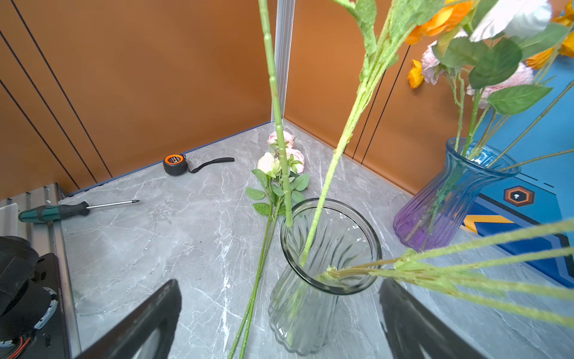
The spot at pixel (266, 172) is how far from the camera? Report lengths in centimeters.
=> 55.0 centimeters.
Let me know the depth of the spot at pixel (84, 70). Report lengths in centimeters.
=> 43.9 centimeters.
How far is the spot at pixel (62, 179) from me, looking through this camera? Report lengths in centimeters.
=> 50.6 centimeters.
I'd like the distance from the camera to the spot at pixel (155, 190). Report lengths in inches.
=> 20.0 inches.
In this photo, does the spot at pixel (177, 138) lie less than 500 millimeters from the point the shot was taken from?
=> No.
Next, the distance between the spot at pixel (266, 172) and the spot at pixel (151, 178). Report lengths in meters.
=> 0.304 meters.
